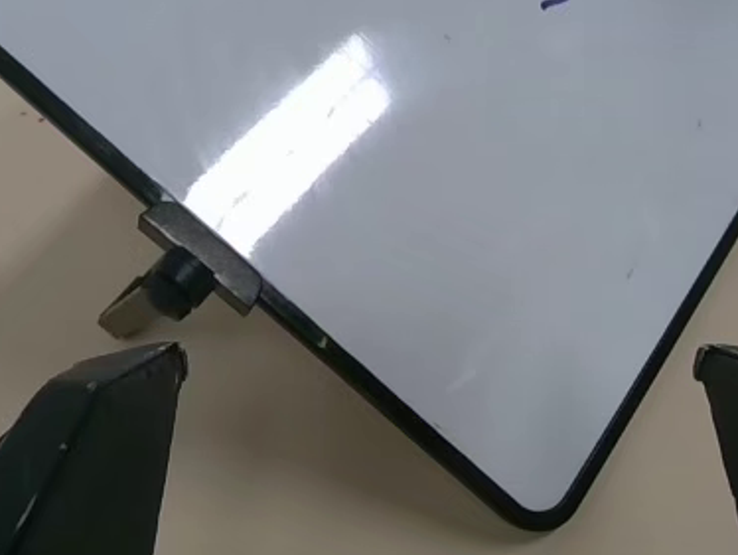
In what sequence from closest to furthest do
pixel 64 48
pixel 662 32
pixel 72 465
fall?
pixel 72 465 → pixel 64 48 → pixel 662 32

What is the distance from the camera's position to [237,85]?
173 millimetres

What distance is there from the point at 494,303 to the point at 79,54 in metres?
0.105

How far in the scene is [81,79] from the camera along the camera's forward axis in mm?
161

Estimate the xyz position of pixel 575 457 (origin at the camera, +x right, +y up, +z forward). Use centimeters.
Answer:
(4.7, -4.1, 17.6)

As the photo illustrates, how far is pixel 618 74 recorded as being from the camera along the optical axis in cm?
21.4

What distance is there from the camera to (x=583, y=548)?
187 mm

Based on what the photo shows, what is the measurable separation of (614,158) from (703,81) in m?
0.045

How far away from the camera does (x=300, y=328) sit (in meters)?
0.165

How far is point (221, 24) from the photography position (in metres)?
0.175

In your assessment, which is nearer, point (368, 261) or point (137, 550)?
point (137, 550)

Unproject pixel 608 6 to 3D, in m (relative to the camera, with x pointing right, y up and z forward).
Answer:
(0.067, 0.076, 0.219)

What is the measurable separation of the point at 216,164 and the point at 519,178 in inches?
2.95

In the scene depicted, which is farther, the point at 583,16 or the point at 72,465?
the point at 583,16

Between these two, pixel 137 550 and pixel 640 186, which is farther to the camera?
pixel 640 186

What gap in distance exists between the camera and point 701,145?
219mm

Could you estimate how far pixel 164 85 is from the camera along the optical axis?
0.167m

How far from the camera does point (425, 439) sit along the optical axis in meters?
0.168

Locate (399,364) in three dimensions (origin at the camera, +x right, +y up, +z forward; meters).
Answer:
(0.007, -0.019, 0.170)

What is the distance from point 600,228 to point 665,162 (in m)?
0.032

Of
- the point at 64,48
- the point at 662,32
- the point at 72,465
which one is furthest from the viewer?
the point at 662,32

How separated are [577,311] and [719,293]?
6.8 cm
